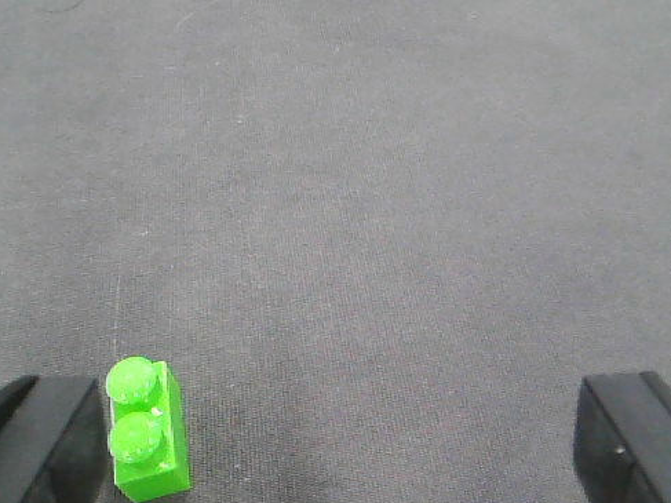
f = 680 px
From the camera's point of view, which is nearer: the spot at pixel (358, 199) or the spot at pixel (527, 448)?
spot at pixel (527, 448)

How far is the spot at pixel (564, 248) from me, looking through this camera? Answer in mm. Digits only.
475

From where the camera stands, is the spot at pixel (409, 132) or the spot at pixel (153, 4) closer?
spot at pixel (409, 132)

What is the Euclidean distance between the spot at pixel (358, 199) and the spot at pixel (409, 132)? Answer in mm. Digits only.
82

What's the distance from my viewpoint to the spot at pixel (123, 381)? Answer in mm. Digits only.
345

Checking: how far is the spot at pixel (509, 281) from my camera right now? Answer in mm. Digits only.
459

